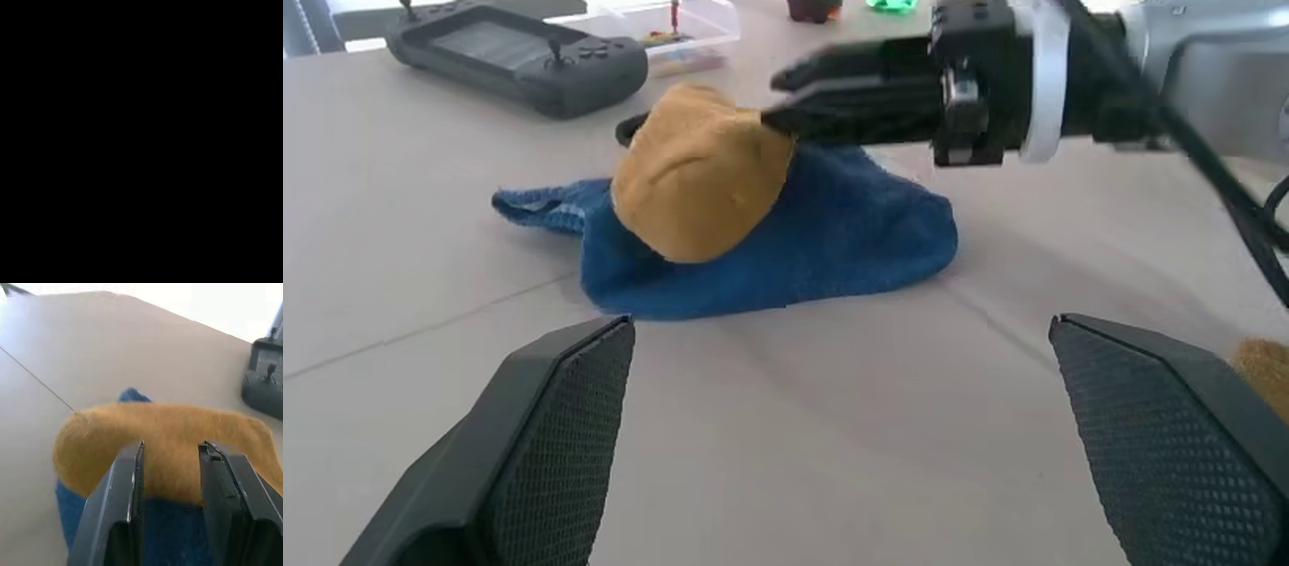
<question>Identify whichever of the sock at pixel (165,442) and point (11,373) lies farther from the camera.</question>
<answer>point (11,373)</answer>
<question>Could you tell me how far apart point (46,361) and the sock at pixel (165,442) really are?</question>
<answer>24.6 cm</answer>
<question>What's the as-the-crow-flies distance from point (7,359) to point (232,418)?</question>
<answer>28.5 cm</answer>
